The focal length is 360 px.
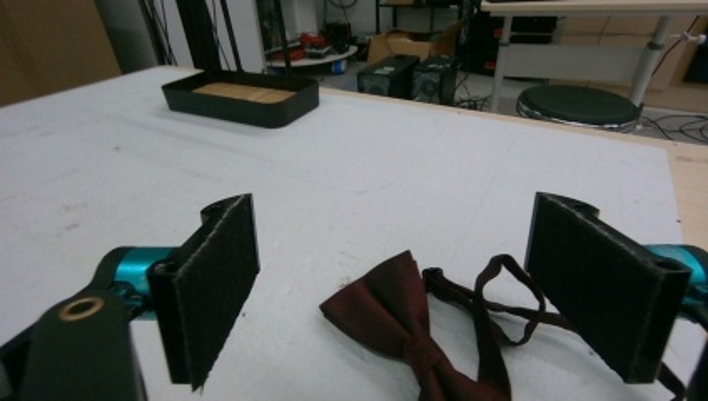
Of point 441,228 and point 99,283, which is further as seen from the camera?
point 441,228

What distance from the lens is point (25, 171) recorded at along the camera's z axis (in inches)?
14.02

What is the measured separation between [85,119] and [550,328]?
1.847 feet

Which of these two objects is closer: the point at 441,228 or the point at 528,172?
the point at 441,228

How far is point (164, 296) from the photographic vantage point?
0.209ft

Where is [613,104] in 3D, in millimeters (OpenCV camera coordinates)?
(742, -272, 1027)

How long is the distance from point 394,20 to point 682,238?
3493 millimetres

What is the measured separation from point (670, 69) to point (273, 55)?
2682mm

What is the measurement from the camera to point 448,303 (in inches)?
7.84

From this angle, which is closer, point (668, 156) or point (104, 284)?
point (104, 284)

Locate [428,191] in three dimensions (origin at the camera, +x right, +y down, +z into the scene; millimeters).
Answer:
(60, -7, 291)

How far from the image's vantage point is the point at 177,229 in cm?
26.5

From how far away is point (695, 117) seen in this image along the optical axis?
203.1cm

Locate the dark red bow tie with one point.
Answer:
(409, 321)

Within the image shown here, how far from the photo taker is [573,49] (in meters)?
1.623

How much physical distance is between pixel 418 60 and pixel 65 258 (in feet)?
6.156

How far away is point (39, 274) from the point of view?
0.762 ft

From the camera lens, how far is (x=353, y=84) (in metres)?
2.774
